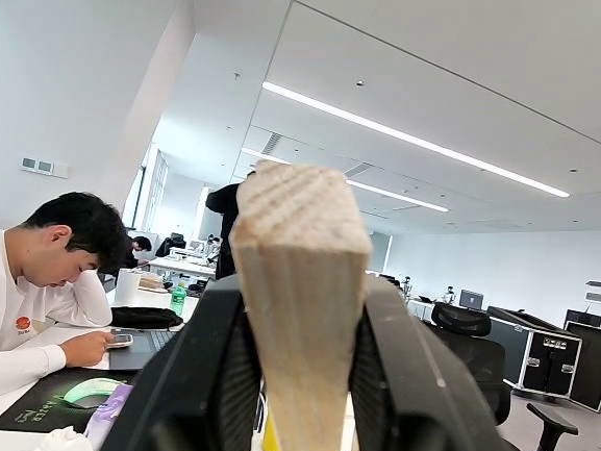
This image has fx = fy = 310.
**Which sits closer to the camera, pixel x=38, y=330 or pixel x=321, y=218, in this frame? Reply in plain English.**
Between pixel x=321, y=218 and pixel x=38, y=330, the nearer to the camera turns out to be pixel x=321, y=218.

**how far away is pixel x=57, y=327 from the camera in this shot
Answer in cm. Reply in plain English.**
From the lens, pixel x=57, y=327 is about 96.3 centimetres away.

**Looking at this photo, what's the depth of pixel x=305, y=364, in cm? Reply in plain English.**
The distance from the camera to pixel x=305, y=364 is 7.3 centimetres.

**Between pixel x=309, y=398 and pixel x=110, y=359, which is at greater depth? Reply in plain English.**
Between pixel x=309, y=398 and pixel x=110, y=359, the object deeper in the scene is pixel x=110, y=359.

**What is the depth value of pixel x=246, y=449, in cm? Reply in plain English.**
The camera sees pixel x=246, y=449 at a depth of 6.8 centimetres.

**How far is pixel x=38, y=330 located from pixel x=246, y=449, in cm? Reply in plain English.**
The segment joining pixel x=38, y=330 and pixel x=246, y=449 has a length of 116.8 centimetres.

